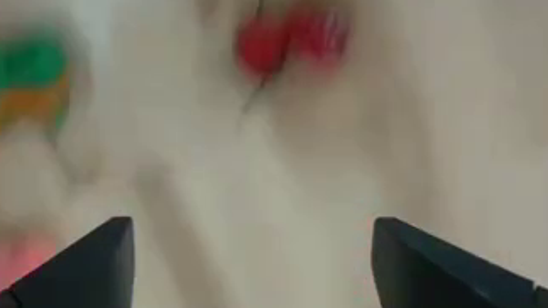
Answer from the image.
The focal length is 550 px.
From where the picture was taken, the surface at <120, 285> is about 8.9 centimetres away.
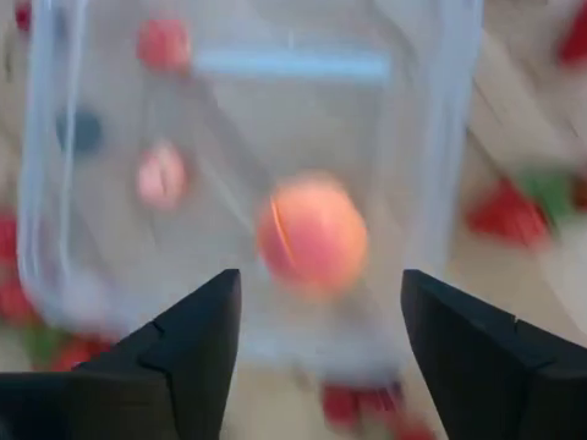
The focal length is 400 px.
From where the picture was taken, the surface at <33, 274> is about 24.1 centimetres away.
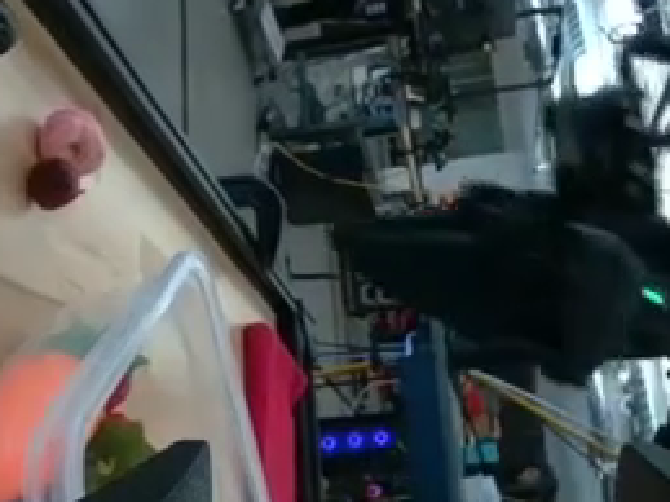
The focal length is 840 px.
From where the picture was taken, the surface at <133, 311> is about 28.9 centimetres away.
